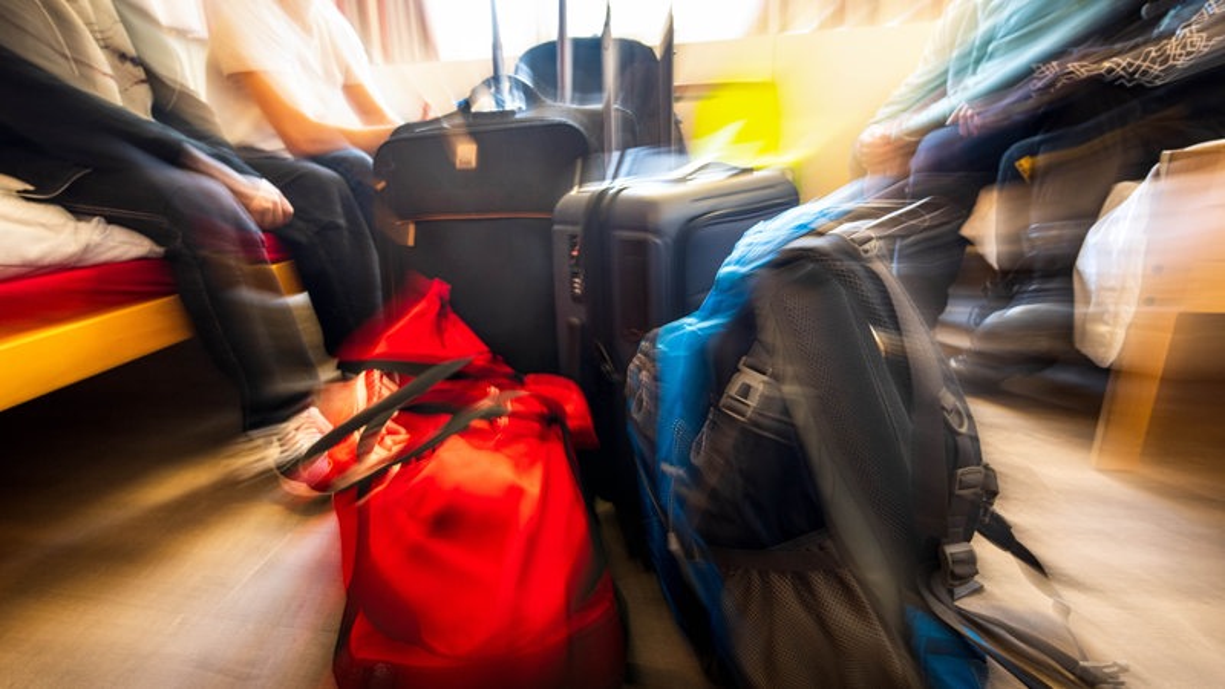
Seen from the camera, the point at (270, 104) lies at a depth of 1.34 m.
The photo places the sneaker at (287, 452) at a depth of 1.26 m.
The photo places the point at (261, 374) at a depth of 1.27 m.
